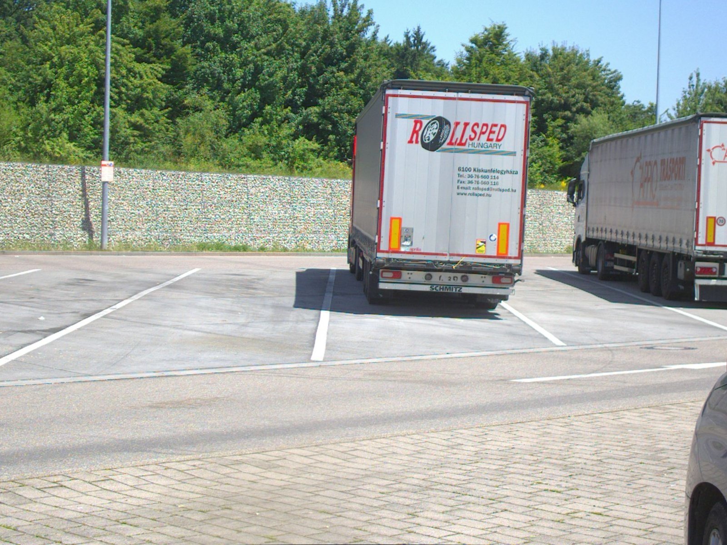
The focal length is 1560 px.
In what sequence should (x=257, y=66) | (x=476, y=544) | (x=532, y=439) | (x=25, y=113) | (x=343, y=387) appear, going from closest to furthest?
(x=476, y=544) < (x=532, y=439) < (x=343, y=387) < (x=25, y=113) < (x=257, y=66)

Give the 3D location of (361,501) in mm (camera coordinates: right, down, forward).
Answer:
(-8, 1193, 8182)

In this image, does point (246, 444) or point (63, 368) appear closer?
point (246, 444)

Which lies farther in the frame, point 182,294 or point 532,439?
point 182,294

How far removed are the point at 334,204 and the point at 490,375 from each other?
3849 centimetres

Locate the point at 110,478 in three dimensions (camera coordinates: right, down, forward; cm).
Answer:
(-140, 113, 859)

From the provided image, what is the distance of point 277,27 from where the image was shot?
194 feet

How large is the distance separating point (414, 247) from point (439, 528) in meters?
19.2

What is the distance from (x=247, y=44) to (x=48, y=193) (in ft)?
43.1

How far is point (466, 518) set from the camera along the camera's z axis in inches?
309

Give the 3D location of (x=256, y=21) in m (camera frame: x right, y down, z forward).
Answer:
(-3.91, -9.17, 57.26)

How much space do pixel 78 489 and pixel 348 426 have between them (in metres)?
4.15

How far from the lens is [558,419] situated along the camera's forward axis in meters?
11.7

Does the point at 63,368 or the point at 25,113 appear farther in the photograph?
the point at 25,113

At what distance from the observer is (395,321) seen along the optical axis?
85.1 ft

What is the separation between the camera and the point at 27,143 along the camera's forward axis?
48.6m

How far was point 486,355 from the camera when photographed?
2044 cm

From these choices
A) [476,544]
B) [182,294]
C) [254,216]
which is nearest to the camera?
[476,544]

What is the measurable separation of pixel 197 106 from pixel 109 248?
10.7m

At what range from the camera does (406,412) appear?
13275 millimetres

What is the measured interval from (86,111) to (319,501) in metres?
44.3

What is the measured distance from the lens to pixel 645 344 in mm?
23331

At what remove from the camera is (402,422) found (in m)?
12.6
